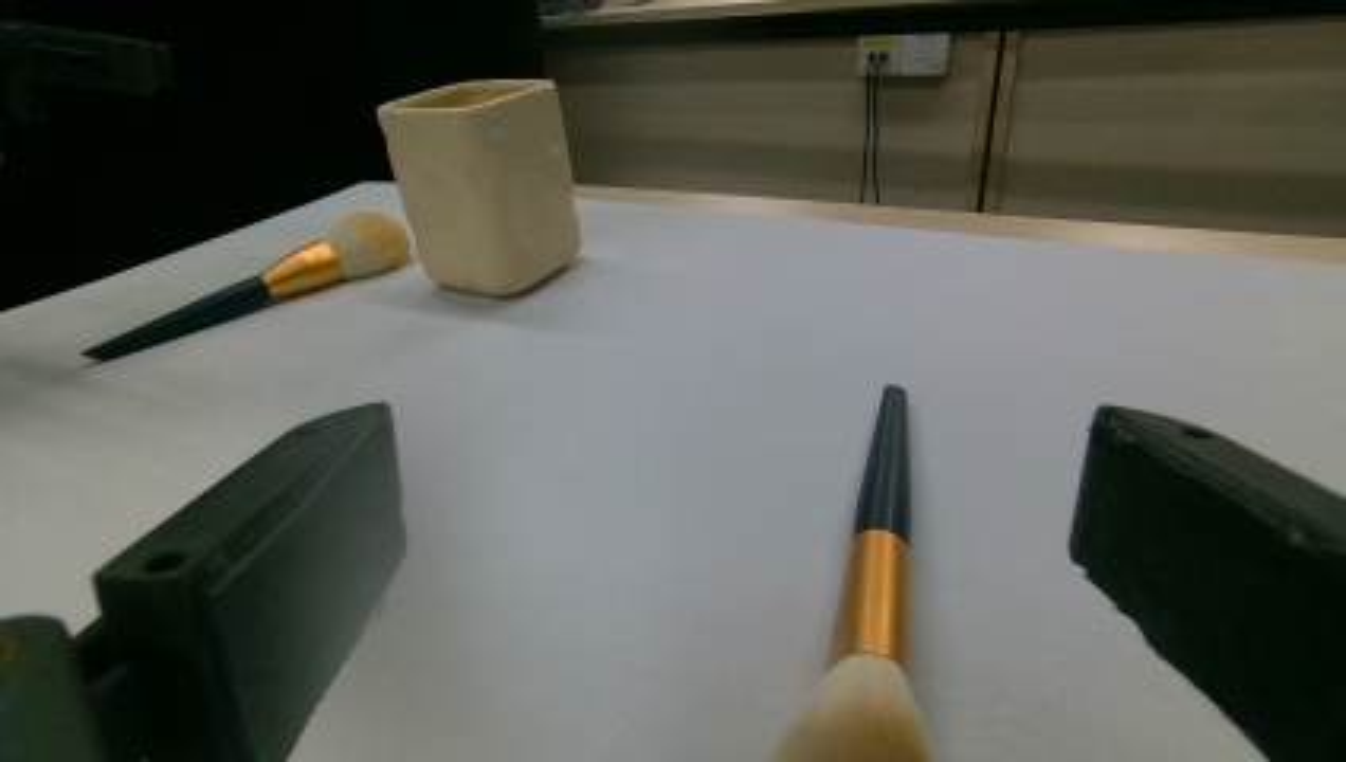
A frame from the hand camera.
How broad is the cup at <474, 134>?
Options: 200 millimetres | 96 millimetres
96 millimetres
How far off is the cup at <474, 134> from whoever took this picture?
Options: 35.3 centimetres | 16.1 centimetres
35.3 centimetres
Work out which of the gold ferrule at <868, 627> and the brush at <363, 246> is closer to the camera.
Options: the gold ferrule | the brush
the gold ferrule
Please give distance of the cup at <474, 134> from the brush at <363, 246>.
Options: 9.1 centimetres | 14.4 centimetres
14.4 centimetres
